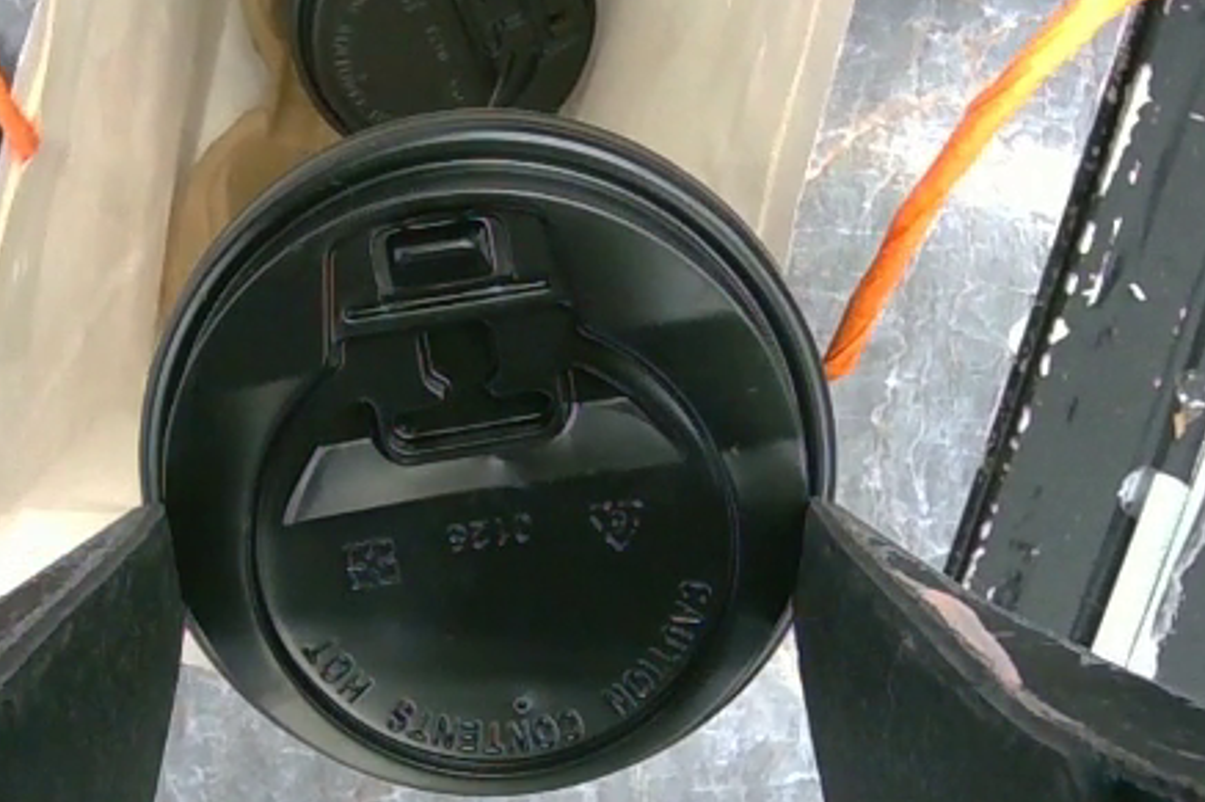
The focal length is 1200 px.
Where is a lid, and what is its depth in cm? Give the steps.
Location: (489, 423)
Endpoints: (378, 775), (589, 128)
Size in the image = sqrt((589 - 378)^2 + (775 - 128)^2) = 681 px
Real size ≈ 8.4 cm
Distance from the camera = focal length * real size / size in the image = 1200 * 8.4 / 681 = 14.8 cm
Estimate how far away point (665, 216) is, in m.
0.14
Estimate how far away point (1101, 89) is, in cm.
41.2
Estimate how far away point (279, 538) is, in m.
0.14
